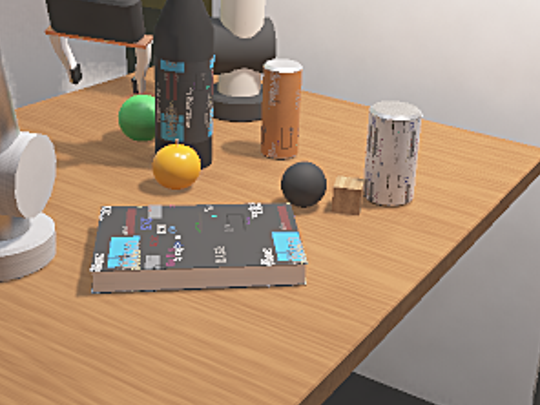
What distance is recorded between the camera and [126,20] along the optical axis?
3.447 feet

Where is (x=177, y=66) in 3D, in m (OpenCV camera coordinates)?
(-0.116, -0.173, 1.098)

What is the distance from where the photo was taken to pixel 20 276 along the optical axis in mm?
899

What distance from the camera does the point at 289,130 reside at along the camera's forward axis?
118.7 centimetres

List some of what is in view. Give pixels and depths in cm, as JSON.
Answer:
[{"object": "can", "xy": [281, 108], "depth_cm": 117.1}, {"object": "bottle", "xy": [185, 61], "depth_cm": 109.5}, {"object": "cube", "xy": [347, 196], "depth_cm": 104.8}]

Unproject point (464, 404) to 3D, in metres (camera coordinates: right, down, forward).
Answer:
(0.382, 0.395, 1.694)

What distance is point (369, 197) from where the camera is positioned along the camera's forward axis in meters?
1.08

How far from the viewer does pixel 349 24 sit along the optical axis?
1549 millimetres

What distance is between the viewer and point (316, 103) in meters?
1.44

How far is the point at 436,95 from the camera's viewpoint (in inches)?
58.98

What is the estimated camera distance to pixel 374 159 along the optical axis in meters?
1.06
